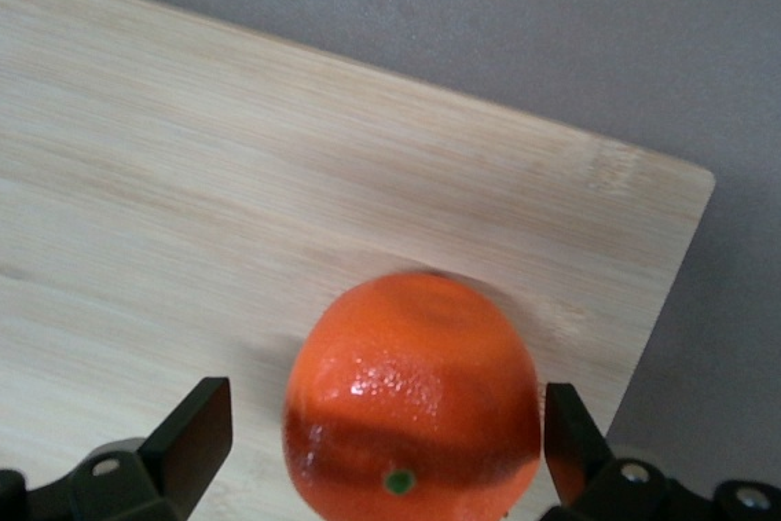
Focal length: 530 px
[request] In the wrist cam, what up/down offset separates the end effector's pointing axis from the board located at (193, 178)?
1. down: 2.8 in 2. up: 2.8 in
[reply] 2. up: 2.8 in
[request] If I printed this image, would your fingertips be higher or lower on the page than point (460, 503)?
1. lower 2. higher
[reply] 2. higher
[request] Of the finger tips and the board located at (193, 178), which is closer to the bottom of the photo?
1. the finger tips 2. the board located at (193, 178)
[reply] 1. the finger tips
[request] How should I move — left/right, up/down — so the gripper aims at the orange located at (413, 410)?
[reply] right: 0.3 in; up: 0.6 in
